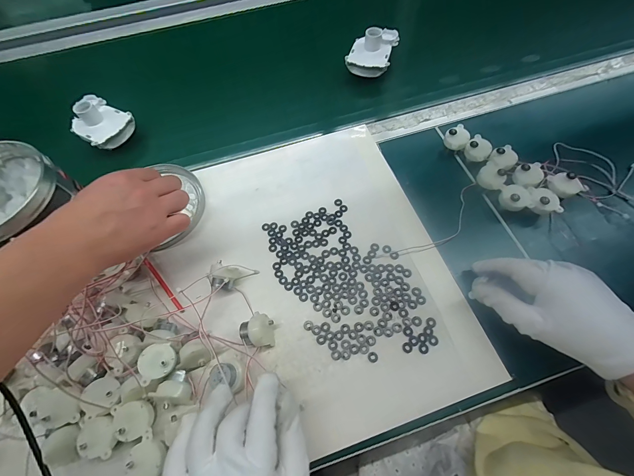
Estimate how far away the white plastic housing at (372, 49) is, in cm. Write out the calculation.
Endpoints: (349, 71), (397, 31)
Physical size ≈ 10.7 cm
Size in the image = sqrt((397 - 349)^2 + (71 - 31)^2) = 62 px
Focal length ≈ 290 px
Depth = focal length * physical size / size in the image = 290 * 10.7 / 62 = 50.0 cm
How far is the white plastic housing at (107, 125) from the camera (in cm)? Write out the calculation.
Endpoints: (72, 106), (131, 136)
Physical size ≈ 10.1 cm
Size in the image = sqrt((131 - 72)^2 + (136 - 106)^2) = 66 px
Depth = focal length * physical size / size in the image = 290 * 10.1 / 66 = 44.4 cm
